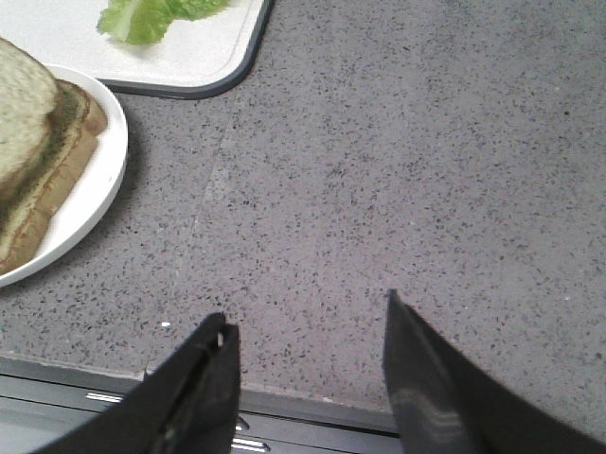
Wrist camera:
If you guide a person sharing the camera's view toward the lettuce at (133, 21) by clock directions, with 12 straight ahead, is it closer to 9 o'clock or 3 o'clock?

9 o'clock.

Suppose the image is a map with north at the bottom. Is the lettuce at (133, 21) north of the bread at (49, 180)?

No.

